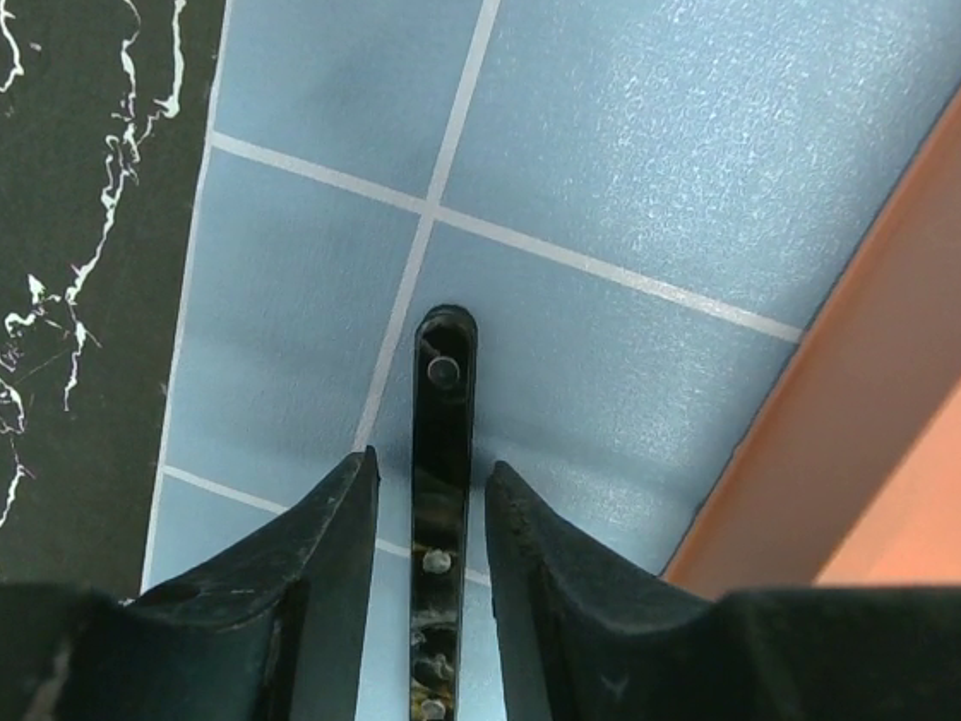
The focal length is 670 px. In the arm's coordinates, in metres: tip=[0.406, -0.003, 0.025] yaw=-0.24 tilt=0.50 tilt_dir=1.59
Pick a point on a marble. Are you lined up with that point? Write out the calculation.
Marble: at (55, 91)
Spot straight below the gripper: (428, 473)
Error right in the image ≈ -0.077 m
Error up in the image ≈ 0.079 m
Image right, in the arm's axes = (cos(yaw), sin(yaw)) = (cos(-0.24), sin(-0.24)) = (0.971, -0.238)
Image up, in the arm's axes = (-sin(yaw), cos(yaw)) = (0.238, 0.971)
Move = error right · image right + error up · image up = -0.077 · (0.971, -0.238) + 0.079 · (0.238, 0.971) = (-0.056, 0.095) m
Goal = tip + move = (0.406, -0.003) + (-0.056, 0.095) = (0.350, 0.092) m
Distance to move = √((-0.056)² + 0.095²) = 0.110 m
Lined up (within 0.02 m)? 0.110 ≥ 0.02, so no
